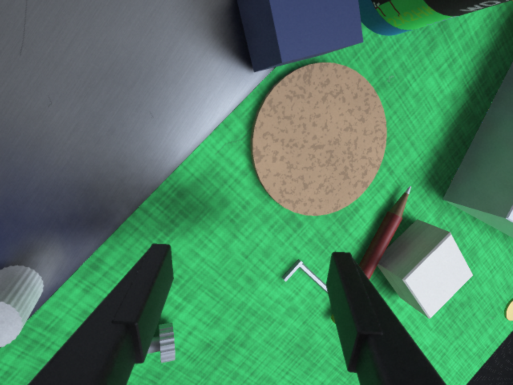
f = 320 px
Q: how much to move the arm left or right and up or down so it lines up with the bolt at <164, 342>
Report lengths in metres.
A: left 0.046 / down 0.054
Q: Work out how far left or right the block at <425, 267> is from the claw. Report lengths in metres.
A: right 0.108
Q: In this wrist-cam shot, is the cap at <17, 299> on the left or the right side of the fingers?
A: left
